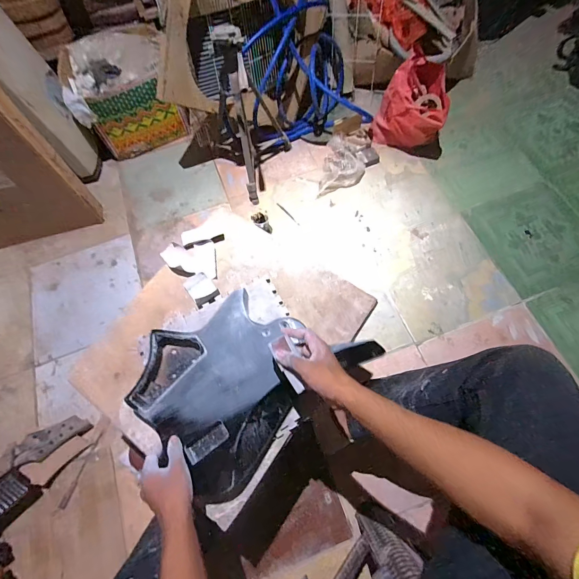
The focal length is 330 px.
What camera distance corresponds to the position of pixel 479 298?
1.11m

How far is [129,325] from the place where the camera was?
70.9 centimetres

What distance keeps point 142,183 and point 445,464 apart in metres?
1.39

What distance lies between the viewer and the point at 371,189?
1.31 meters

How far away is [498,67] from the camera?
1.36 metres

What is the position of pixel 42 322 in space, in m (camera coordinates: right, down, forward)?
(-0.859, 0.114, 1.158)

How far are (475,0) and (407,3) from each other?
0.32 meters

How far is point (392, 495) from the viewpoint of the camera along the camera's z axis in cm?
90.9

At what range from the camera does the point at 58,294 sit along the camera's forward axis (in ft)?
3.92

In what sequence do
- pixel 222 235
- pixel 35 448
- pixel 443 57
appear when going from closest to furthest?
pixel 222 235
pixel 35 448
pixel 443 57

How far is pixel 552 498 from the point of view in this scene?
314 millimetres

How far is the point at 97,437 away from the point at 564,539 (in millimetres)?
1103

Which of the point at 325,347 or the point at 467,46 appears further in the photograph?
the point at 467,46

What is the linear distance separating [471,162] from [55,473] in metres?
1.75

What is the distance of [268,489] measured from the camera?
36.83 inches

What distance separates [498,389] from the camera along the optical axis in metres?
0.47

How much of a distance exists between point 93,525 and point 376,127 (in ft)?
5.45

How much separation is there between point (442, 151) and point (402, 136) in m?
0.20

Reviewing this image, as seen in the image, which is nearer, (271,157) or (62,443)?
(62,443)

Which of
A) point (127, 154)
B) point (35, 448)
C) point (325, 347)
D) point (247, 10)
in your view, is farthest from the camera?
point (127, 154)

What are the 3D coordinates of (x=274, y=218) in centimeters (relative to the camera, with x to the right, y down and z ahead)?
(-5.9, -26.9, 127.2)

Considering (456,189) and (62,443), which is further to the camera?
(456,189)

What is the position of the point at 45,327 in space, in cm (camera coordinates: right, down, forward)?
(-84.3, 13.0, 115.1)
